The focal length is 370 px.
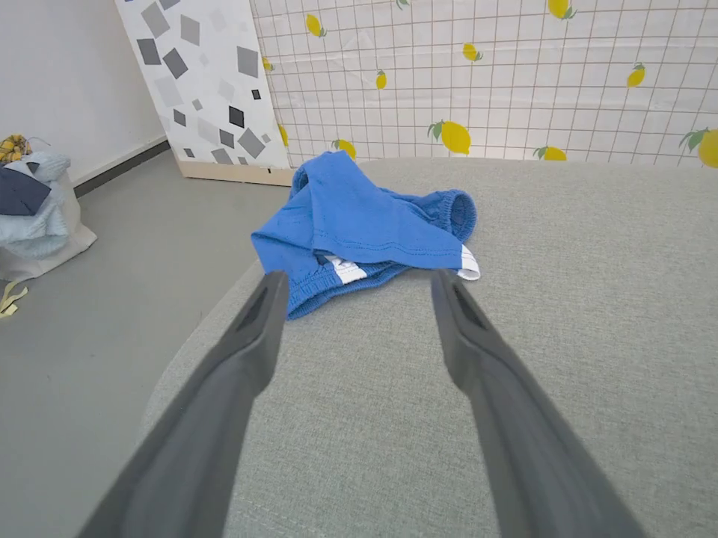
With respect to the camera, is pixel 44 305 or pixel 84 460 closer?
pixel 84 460

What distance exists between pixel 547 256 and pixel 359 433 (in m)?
0.223

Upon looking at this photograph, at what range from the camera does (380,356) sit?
0.279 meters

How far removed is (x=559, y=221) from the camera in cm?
36.4

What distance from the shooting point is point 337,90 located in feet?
3.365

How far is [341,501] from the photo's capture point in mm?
213

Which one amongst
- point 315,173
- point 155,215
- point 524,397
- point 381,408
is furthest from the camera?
point 155,215

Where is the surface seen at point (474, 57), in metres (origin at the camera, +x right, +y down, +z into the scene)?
(0.278, -0.510, 0.859)

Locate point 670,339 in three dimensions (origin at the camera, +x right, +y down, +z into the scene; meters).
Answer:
(0.214, 0.049, 0.253)

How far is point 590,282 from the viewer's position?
299 mm

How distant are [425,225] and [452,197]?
35 millimetres

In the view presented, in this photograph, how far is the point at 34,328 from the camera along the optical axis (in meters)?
0.920

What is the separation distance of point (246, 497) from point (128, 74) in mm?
1974

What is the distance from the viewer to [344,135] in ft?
3.635

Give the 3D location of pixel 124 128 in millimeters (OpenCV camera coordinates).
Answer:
(-1108, -668, 1627)

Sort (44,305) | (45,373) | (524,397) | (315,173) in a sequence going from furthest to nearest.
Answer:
(44,305), (45,373), (315,173), (524,397)

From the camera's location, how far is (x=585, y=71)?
80.0 centimetres

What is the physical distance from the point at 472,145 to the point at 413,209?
2.417 feet

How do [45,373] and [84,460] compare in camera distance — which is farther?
[45,373]

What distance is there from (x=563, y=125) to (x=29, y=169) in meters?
1.431

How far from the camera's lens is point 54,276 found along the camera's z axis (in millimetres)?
1095

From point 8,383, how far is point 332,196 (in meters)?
0.961

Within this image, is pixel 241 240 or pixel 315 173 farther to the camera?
pixel 241 240
